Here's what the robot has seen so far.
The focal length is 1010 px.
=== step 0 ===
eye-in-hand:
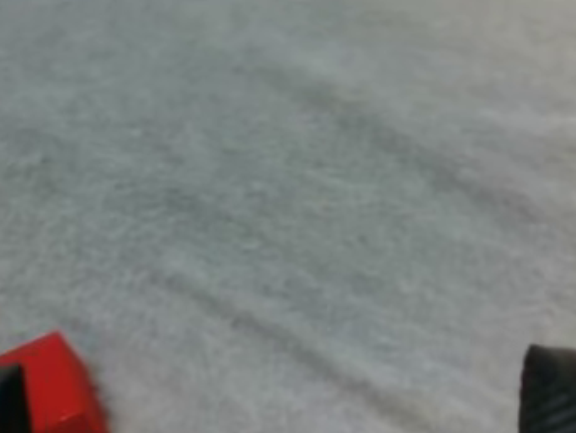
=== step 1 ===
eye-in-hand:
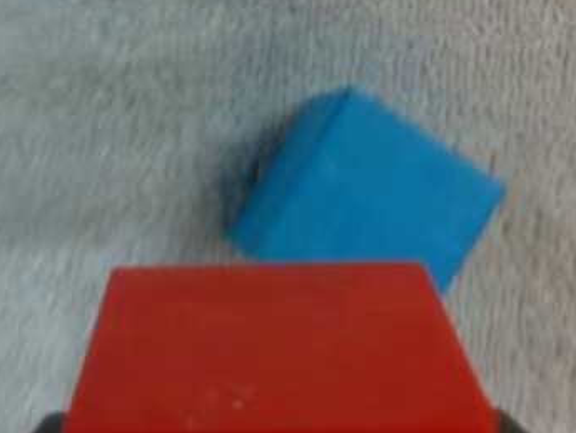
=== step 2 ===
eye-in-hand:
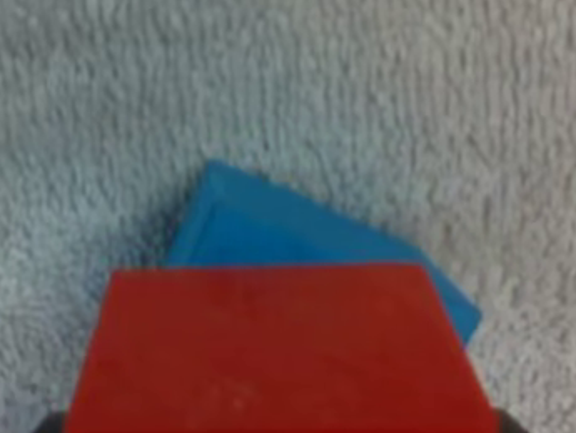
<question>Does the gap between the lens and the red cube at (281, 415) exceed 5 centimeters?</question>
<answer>yes</answer>
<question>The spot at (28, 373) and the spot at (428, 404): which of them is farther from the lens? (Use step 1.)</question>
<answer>the spot at (28, 373)</answer>
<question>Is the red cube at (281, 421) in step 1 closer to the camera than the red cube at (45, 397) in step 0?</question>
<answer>yes</answer>
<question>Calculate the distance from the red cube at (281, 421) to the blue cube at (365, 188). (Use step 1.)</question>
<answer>11.8 centimeters</answer>
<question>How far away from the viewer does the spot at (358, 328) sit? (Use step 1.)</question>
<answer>11.0 centimeters</answer>
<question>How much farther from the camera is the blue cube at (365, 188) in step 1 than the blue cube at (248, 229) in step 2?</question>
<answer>6.5 centimeters</answer>
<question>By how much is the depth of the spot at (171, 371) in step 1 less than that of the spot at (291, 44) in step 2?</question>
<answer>6.5 centimeters</answer>
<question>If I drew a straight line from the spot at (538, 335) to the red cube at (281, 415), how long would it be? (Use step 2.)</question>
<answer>10.0 centimeters</answer>
